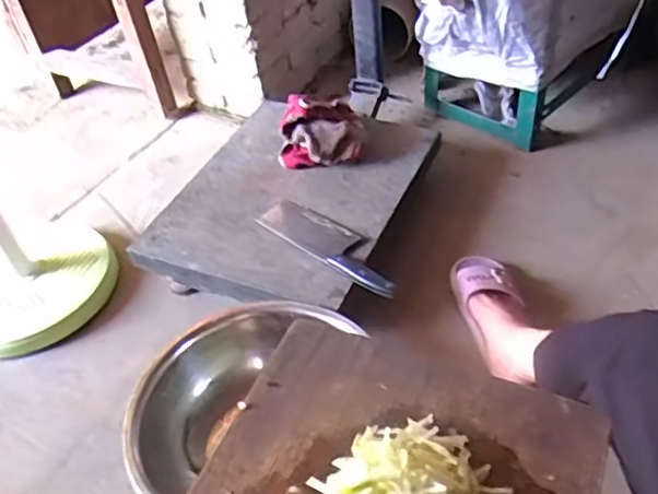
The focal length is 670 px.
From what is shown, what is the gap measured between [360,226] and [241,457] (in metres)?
0.617

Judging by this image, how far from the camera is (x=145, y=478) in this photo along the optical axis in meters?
0.824

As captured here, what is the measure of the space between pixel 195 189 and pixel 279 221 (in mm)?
189

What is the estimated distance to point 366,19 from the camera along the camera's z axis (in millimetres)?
1413

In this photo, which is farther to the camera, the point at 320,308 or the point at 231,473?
the point at 320,308

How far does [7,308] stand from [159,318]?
26.5 cm

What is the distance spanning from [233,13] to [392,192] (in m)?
0.585

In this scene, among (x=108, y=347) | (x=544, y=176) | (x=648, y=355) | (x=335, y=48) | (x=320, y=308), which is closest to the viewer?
(x=648, y=355)

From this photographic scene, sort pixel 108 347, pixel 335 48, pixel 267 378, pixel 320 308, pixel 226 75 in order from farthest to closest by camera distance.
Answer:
pixel 335 48
pixel 226 75
pixel 108 347
pixel 320 308
pixel 267 378

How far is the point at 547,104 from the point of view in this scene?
55.85 inches

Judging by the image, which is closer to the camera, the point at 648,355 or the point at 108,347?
the point at 648,355

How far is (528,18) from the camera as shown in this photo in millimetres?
1212

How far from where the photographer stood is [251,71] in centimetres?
156.8

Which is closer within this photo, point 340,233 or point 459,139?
point 340,233

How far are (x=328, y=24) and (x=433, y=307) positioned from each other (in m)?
0.945

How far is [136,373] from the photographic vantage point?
1.106 m

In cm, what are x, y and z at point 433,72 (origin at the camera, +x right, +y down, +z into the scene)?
(24.0, -40.0, 152.8)

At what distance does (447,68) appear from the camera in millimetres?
1463

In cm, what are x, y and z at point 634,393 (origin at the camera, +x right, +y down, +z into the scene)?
(25.3, 12.2, 55.1)

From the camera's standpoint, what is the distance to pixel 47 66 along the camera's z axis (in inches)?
70.72

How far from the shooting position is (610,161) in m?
1.374

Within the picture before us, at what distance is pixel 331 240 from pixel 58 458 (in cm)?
54.0

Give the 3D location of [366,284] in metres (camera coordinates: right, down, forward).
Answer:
(0.058, 0.058, 1.023)
